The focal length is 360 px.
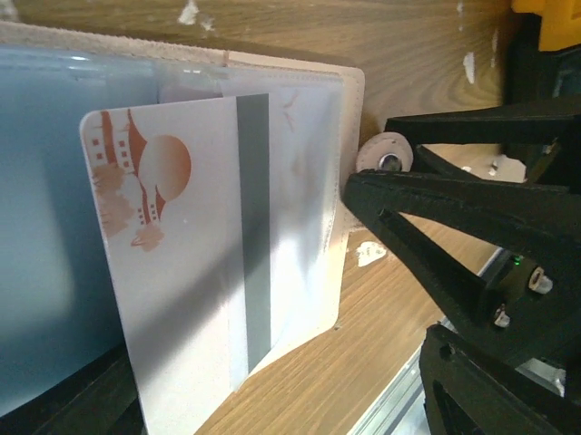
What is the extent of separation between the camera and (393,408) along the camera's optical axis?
0.28 metres

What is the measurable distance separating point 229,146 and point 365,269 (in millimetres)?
113

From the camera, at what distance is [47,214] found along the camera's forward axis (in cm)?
6.7

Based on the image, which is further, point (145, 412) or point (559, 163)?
point (559, 163)

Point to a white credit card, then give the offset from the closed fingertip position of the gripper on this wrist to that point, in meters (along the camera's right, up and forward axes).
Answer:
(181, 263), offset (-0.026, 0.024, -0.012)

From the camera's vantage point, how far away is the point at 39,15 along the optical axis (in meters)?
0.06

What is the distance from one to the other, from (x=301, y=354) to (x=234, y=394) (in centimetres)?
3.8

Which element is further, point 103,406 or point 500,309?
point 500,309

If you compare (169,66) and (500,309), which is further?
(500,309)

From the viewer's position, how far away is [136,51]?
0.239 feet

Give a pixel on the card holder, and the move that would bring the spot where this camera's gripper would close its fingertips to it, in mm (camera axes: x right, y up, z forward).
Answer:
[352,91], offset (21, 80, 29)

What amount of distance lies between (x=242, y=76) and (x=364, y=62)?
0.06 metres

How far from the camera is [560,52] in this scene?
0.624 feet

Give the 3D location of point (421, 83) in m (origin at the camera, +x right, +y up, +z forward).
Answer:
(0.060, 0.063, 0.162)

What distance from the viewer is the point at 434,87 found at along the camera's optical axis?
171mm

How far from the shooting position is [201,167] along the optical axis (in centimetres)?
8.1

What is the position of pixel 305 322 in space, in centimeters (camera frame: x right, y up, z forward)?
(0.7, -4.1, 14.6)

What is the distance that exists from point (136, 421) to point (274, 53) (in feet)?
0.33

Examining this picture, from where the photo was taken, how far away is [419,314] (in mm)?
261
